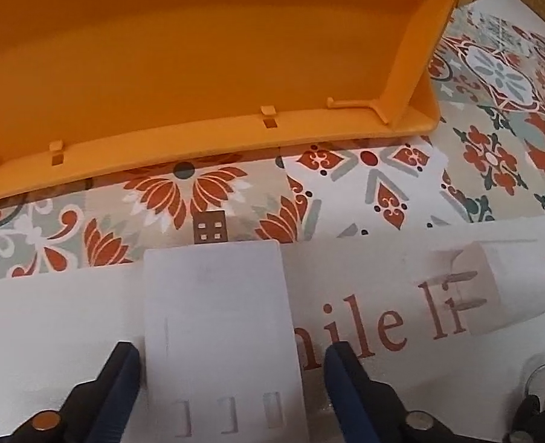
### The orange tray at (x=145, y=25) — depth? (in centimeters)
around 10.9 centimeters

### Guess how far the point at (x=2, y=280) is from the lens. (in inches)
around 4.8 inches

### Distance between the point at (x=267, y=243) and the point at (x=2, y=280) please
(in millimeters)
around 111 millimeters

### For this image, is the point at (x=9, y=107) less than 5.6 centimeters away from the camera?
nope

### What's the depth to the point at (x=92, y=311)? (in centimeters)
around 12.4 centimeters

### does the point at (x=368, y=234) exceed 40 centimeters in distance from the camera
nope

